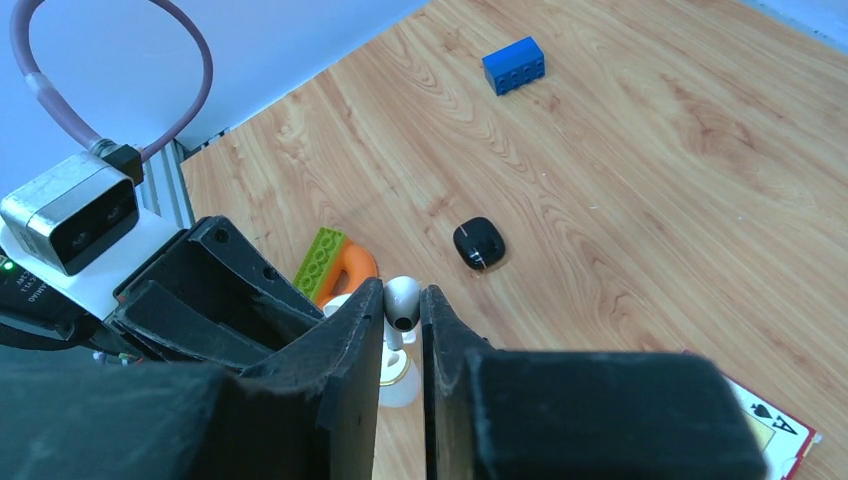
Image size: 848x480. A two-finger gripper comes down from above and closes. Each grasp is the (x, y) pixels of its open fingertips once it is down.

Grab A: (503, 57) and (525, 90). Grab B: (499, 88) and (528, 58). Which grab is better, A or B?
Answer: A

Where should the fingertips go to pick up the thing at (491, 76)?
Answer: [[483, 90], [546, 57]]

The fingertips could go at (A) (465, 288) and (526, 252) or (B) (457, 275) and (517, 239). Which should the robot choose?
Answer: B

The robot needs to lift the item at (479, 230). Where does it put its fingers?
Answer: [[453, 263], [507, 231]]

